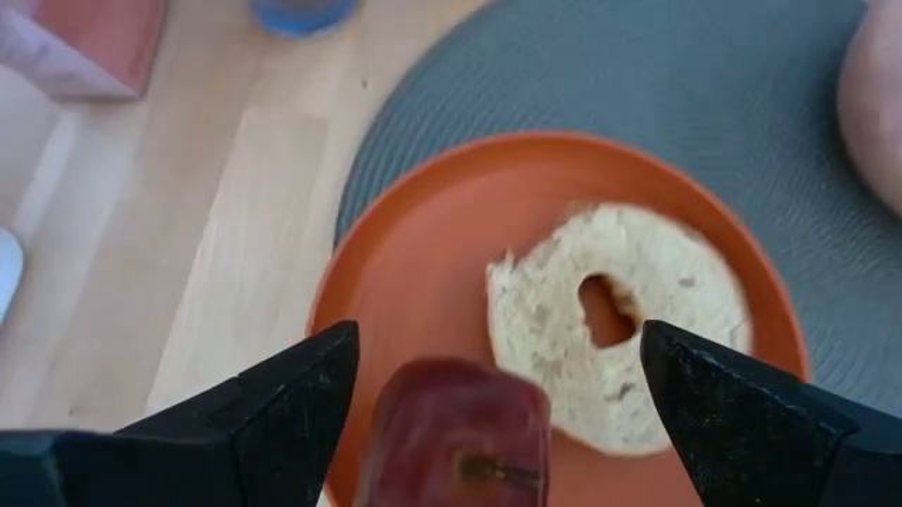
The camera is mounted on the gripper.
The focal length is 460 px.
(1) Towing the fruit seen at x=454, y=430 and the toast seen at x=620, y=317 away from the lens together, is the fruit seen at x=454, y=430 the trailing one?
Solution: yes
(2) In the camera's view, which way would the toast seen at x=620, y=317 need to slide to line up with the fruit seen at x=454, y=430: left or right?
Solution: left
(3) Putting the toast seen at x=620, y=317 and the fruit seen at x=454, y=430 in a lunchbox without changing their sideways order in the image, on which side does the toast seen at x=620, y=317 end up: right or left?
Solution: right
